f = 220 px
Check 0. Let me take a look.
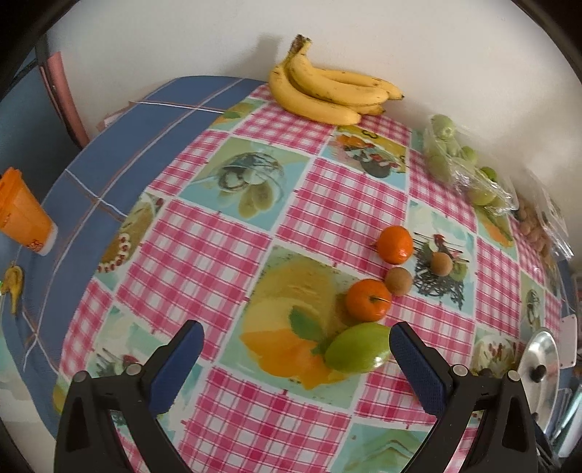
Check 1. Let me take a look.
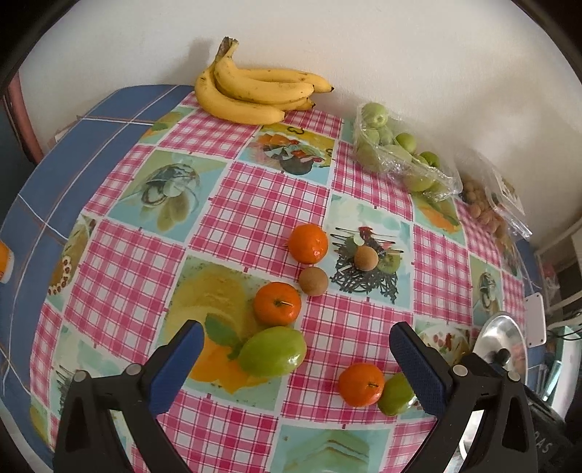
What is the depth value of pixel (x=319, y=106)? ~34.4 centimetres
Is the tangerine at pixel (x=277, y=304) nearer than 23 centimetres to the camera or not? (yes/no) Yes
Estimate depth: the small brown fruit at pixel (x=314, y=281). ~19.1 centimetres
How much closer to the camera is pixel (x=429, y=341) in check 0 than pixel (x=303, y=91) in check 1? 8.1 centimetres
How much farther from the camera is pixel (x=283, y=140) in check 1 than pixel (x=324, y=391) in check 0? 13.4 centimetres
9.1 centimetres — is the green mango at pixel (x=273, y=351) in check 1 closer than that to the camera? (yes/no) No
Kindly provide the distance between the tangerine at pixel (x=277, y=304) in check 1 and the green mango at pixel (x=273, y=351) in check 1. ~3.7 centimetres
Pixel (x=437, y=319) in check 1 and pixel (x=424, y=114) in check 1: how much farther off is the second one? ~7.7 centimetres
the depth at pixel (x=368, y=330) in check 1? ~20.3 centimetres
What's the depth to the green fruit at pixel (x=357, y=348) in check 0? ~14.3 centimetres
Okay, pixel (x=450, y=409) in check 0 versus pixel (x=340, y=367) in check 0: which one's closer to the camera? Pixel (x=450, y=409) in check 0
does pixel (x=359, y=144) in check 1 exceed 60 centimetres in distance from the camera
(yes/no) No
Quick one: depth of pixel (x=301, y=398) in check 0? ~15.3 centimetres
